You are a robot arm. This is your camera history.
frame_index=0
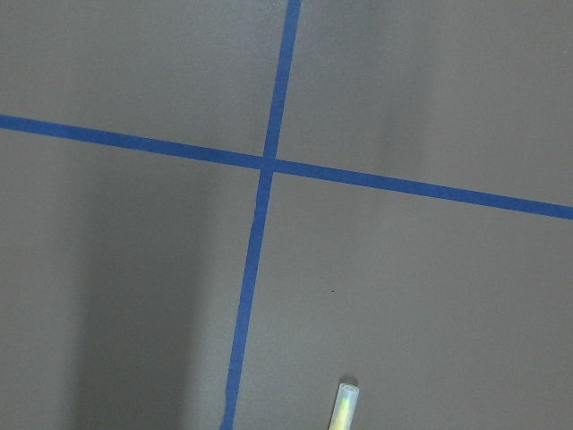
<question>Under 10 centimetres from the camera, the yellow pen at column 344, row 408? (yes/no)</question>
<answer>No.</answer>
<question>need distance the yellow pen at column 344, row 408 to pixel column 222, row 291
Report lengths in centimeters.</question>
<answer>13.3 centimetres.</answer>
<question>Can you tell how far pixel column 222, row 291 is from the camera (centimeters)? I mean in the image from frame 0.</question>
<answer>32.1 centimetres.</answer>
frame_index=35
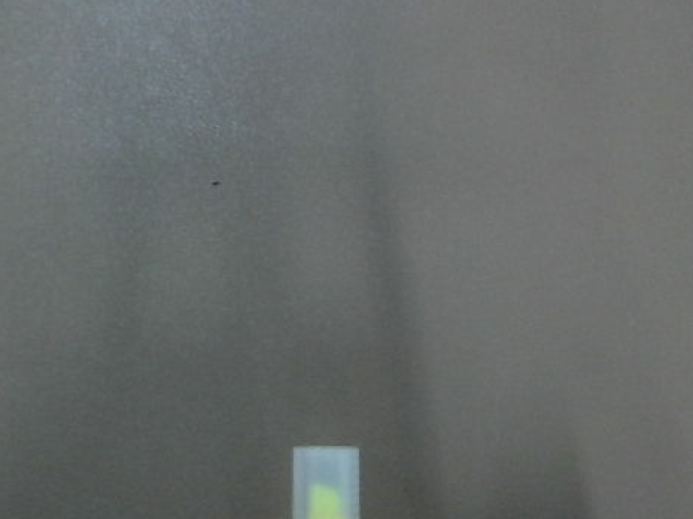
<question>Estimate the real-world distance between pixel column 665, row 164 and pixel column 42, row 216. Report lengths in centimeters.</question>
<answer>18.3 centimetres.</answer>
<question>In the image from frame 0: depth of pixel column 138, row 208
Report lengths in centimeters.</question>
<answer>31.5 centimetres.</answer>
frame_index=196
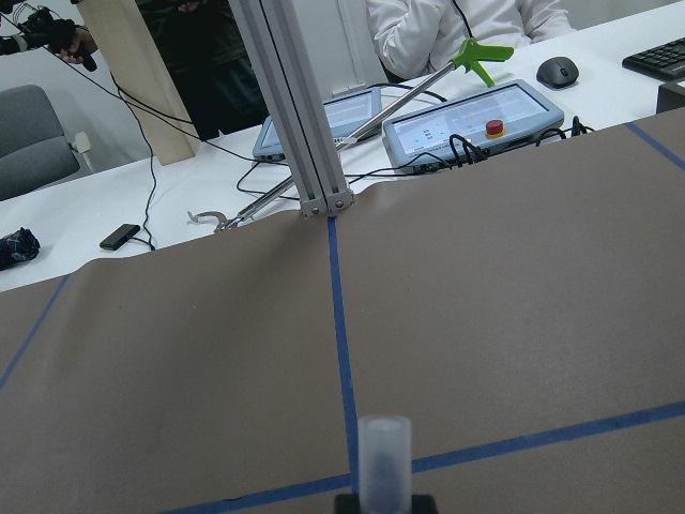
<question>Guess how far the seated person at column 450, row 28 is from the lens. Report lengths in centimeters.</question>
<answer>144.1 centimetres.</answer>
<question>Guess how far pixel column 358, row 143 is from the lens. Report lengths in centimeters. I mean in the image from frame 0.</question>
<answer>32.4 centimetres.</answer>
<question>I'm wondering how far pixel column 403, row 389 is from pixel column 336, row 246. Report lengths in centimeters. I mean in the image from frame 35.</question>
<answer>4.2 centimetres.</answer>
